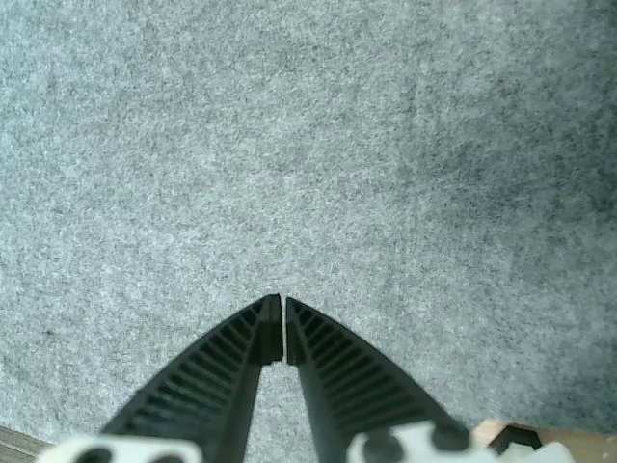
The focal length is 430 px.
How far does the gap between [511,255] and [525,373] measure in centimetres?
5.6

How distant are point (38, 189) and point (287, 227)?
17.3cm

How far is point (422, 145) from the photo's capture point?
21.1 cm

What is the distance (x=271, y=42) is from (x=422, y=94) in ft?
0.272

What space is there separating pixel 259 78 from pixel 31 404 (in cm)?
26.7

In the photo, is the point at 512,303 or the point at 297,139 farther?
the point at 297,139

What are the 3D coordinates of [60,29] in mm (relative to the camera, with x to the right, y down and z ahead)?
(-151, -124, 267)

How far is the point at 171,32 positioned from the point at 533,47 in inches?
7.32

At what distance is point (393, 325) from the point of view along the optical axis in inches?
8.74

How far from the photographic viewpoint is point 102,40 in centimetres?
25.8

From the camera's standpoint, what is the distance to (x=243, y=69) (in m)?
0.234

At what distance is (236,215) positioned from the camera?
0.796 ft

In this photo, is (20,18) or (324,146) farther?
(20,18)

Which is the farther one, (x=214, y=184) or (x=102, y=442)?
(x=214, y=184)

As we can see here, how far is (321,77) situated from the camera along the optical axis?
0.728 ft

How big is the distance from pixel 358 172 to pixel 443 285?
70 mm

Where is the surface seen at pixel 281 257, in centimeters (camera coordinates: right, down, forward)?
(-1.3, 1.4, 23.7)

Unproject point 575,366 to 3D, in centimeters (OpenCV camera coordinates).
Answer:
(12.2, 6.1, 19.8)

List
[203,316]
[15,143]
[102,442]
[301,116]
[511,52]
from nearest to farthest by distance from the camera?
[102,442]
[511,52]
[301,116]
[203,316]
[15,143]

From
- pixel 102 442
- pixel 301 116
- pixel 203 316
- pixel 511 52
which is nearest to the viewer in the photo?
pixel 102 442

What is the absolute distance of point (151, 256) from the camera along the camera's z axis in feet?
0.861

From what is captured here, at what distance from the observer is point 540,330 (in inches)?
7.91

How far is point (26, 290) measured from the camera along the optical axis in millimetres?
294
